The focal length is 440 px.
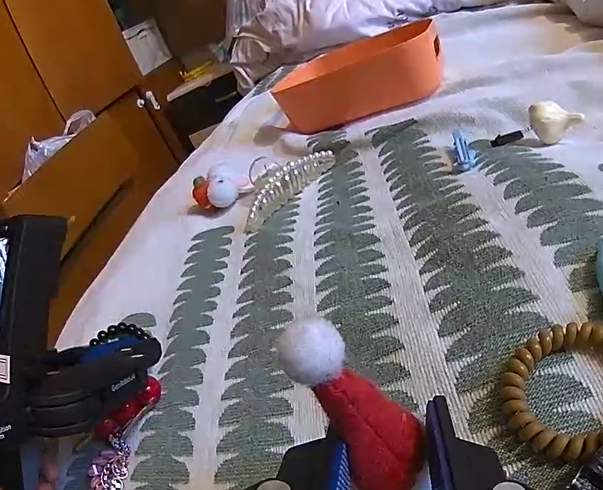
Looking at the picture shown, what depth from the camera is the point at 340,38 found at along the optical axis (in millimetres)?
856

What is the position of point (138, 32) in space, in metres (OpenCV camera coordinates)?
(-0.737, -0.918, 1.640)

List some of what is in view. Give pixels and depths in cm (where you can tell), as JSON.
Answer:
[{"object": "pearl hair comb", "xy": [287, 184], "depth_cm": 39.2}, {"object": "small red Santa hat", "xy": [375, 434], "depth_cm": 9.1}, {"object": "orange basket", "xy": [359, 75], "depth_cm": 43.1}, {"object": "tan coil bracelet", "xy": [571, 392]}]

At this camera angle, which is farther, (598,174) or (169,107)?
(169,107)

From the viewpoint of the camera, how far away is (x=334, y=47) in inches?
34.65

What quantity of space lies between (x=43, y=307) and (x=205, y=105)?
1558 mm

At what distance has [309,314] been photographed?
248mm

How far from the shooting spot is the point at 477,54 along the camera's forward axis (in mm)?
514

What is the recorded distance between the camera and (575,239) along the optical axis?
18.1 centimetres

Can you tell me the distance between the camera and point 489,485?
0.07 metres

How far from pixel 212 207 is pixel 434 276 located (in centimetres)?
27.5

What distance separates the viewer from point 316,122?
0.49 meters

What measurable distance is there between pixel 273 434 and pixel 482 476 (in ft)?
0.46

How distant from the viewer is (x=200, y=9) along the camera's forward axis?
164.8cm

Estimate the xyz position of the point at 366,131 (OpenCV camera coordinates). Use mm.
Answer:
(57, -106, 396)

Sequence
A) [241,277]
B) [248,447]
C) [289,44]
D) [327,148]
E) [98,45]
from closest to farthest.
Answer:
[248,447] < [241,277] < [327,148] < [289,44] < [98,45]

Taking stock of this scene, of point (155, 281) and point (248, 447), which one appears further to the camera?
point (155, 281)

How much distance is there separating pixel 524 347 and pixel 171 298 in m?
0.27
